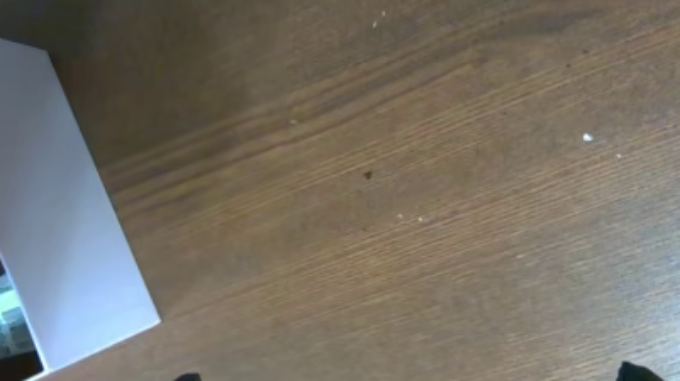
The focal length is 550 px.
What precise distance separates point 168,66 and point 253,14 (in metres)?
0.063

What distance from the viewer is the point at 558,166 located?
0.290 m

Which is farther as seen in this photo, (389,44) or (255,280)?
(255,280)

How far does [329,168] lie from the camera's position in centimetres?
32.5

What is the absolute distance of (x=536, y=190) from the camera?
29.4 centimetres

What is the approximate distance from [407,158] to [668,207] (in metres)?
0.143

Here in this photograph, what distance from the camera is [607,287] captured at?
0.285 m

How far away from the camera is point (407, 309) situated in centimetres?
31.6

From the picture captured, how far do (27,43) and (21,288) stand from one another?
18.2 cm

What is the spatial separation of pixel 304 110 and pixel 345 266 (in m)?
0.095

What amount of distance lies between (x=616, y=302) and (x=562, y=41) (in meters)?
0.144

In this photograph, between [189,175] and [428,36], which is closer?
[428,36]

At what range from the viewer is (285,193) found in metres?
0.333

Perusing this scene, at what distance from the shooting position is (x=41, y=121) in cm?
34.3

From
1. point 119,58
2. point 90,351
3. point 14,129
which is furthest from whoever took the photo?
point 119,58

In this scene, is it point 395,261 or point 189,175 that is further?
point 189,175

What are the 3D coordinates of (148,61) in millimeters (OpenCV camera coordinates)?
(-118, -80, 355)

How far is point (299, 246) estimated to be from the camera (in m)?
0.332

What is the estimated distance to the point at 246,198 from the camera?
0.340 meters

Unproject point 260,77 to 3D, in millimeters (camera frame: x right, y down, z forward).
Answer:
(-46, -67, 335)

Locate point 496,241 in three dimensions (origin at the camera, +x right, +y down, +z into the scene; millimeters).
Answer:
(88, 28, 301)

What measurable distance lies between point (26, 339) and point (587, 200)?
0.341 m

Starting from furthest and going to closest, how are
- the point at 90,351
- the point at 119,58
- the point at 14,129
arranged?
1. the point at 119,58
2. the point at 14,129
3. the point at 90,351
